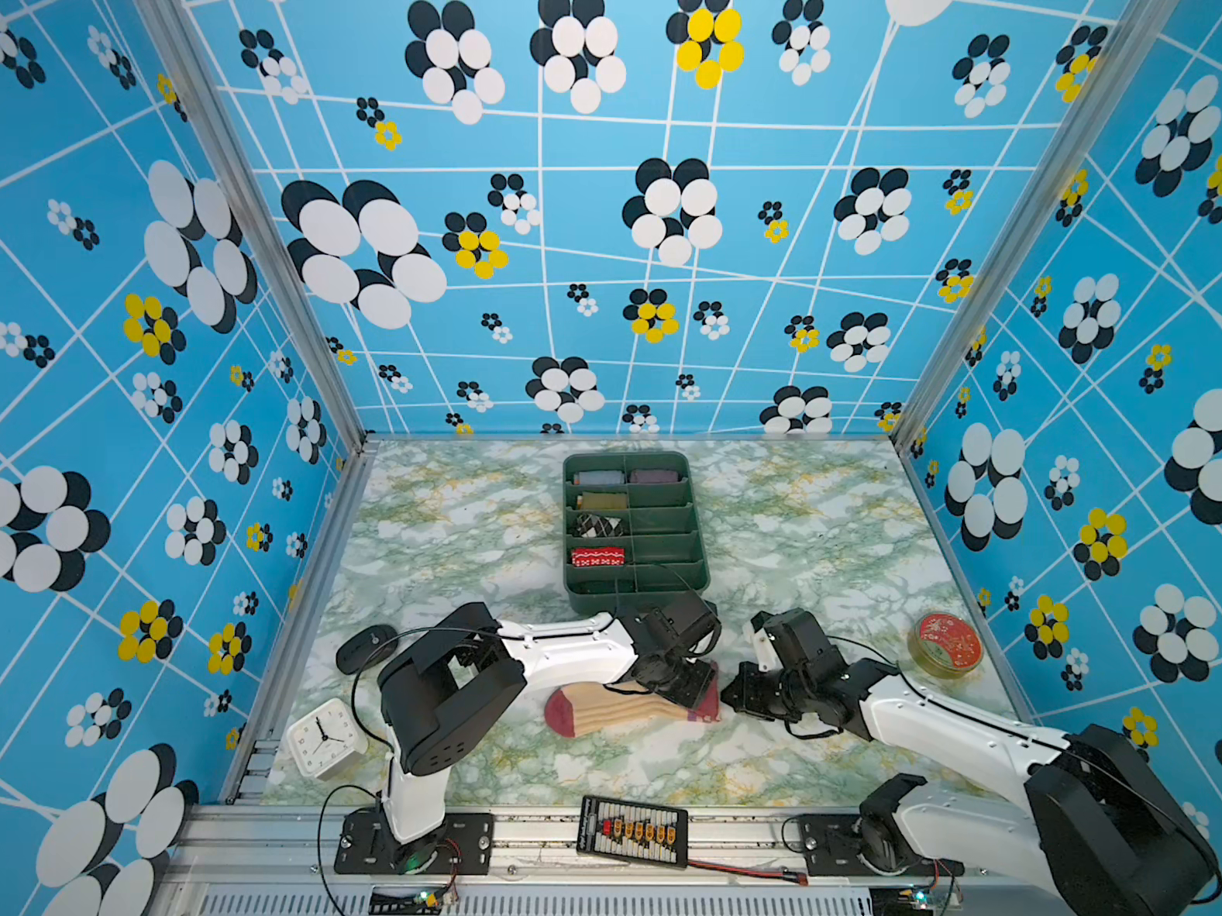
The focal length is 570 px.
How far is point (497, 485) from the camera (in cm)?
114.5
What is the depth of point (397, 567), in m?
1.028
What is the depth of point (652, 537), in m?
0.991
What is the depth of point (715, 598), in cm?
98.5
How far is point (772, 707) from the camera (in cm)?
76.2
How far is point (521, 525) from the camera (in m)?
1.085
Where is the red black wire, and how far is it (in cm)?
(704, 866), 73.0 cm
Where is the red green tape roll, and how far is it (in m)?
(950, 640), 0.895 m
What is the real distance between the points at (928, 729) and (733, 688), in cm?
33.2
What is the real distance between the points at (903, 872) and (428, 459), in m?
1.032
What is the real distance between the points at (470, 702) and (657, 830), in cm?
42.8
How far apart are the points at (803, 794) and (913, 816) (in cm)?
19.9
